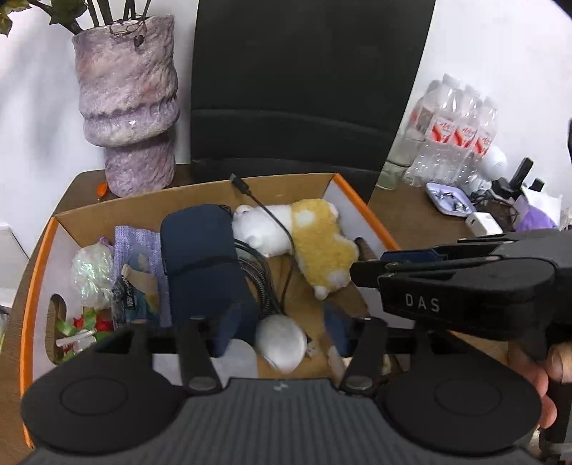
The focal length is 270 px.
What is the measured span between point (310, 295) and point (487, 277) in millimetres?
194

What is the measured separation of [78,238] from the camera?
22.7 centimetres

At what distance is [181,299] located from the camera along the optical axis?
19.6 centimetres

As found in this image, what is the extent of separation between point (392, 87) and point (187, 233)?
268 millimetres

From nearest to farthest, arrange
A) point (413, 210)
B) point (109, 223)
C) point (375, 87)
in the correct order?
point (109, 223) → point (375, 87) → point (413, 210)

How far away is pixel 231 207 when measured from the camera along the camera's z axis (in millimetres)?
279

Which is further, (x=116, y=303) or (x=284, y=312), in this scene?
(x=284, y=312)

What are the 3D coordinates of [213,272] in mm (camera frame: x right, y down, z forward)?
(-54, 26, 204)

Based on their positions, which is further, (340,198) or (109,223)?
(340,198)

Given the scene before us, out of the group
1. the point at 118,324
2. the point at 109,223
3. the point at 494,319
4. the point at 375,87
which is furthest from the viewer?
the point at 375,87

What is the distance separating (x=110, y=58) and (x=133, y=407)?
28.6 cm

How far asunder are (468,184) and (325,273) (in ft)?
1.51

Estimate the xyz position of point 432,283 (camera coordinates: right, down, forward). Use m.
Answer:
(0.060, 0.018, 0.094)

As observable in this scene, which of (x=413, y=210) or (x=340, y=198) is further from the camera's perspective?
(x=413, y=210)

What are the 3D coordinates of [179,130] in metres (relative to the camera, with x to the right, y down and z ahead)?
(-0.155, -0.163, 0.357)

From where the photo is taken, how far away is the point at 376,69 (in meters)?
0.24

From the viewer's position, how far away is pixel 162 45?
0.21 m

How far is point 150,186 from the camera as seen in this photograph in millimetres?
322

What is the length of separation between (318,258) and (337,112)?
6.71 inches

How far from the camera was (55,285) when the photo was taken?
0.17 m

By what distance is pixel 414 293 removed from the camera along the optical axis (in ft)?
0.34

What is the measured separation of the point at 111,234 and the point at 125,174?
0.315ft

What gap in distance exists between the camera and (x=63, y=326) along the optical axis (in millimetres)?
163
